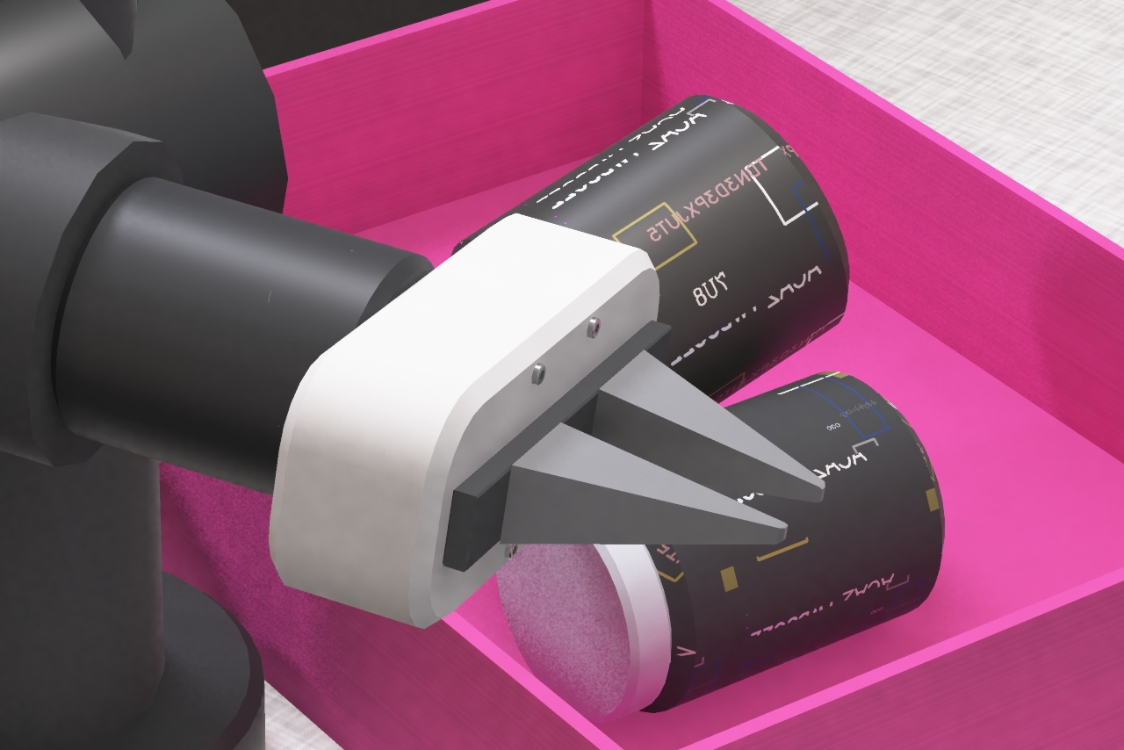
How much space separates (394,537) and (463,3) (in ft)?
3.399

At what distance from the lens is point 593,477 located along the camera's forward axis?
3.576 feet

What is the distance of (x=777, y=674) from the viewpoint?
1.466 m

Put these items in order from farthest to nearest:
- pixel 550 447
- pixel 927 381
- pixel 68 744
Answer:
pixel 927 381 → pixel 68 744 → pixel 550 447

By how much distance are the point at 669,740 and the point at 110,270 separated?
36.4 centimetres

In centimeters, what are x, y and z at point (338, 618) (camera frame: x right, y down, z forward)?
(-6.5, 7.1, 141.2)

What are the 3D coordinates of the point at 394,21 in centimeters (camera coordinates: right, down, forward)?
(-7.1, -15.0, 204.9)

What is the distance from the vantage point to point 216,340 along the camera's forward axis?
3.664 feet

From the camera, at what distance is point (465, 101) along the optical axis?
1.696m

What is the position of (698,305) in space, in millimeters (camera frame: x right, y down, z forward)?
(41, -21, 1453)

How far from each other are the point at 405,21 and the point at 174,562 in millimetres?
603

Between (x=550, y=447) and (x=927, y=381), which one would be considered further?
(x=927, y=381)

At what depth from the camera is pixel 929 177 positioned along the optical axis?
1615 mm

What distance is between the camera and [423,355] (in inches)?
42.66

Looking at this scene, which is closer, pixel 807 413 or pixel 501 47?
pixel 807 413

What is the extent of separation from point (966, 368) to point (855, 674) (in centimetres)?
18.6

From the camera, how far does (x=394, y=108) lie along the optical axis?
1678mm

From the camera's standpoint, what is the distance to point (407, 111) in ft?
5.517

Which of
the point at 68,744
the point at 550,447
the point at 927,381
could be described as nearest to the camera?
the point at 550,447

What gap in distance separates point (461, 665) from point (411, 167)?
370mm

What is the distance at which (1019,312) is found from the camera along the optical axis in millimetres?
1596

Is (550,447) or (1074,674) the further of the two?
(1074,674)

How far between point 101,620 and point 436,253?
1.160ft
